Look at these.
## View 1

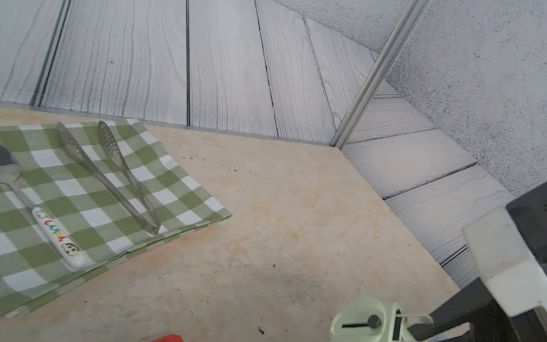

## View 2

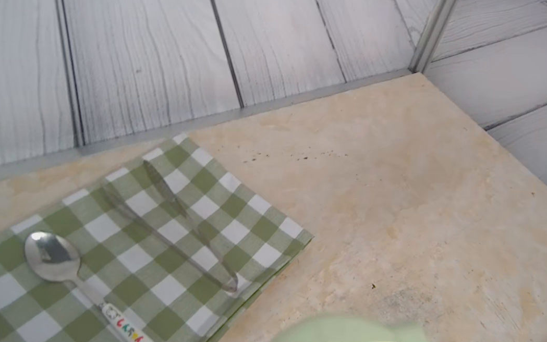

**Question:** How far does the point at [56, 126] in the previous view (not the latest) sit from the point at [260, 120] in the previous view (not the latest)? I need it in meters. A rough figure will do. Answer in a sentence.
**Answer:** In the real scene, the point at [260, 120] in the previous view (not the latest) and the point at [56, 126] in the previous view (not the latest) are separated by 0.40 meters, point to point.

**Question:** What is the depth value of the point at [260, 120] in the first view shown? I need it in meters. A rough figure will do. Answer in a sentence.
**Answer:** The estimated depth of the point at [260, 120] in the first view shown from the camera is 0.80 meters.

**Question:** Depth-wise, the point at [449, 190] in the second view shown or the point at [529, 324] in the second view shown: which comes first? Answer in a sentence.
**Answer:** Out of the point at [449, 190] in the second view shown and the point at [529, 324] in the second view shown, closest to the camera is the point at [529, 324] in the second view shown.

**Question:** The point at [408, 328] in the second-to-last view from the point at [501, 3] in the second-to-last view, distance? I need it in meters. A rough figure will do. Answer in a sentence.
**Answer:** Between the point at [408, 328] in the second-to-last view and the point at [501, 3] in the second-to-last view, the distance is 0.77 meters.

